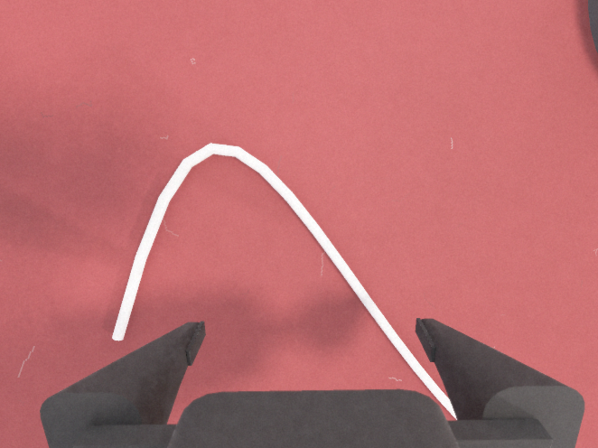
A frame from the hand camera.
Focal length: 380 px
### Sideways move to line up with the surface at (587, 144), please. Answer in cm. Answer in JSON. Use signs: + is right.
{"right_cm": 11.9}

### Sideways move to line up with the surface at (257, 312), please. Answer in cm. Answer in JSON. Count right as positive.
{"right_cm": -2.0}

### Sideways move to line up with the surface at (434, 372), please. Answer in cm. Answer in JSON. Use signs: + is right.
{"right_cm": 5.5}

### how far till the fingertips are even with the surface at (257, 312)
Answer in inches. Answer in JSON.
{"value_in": 0.9}

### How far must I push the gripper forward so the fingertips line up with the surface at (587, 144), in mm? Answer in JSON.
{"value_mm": 58}

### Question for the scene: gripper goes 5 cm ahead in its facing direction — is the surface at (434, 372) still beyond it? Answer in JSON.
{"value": false}

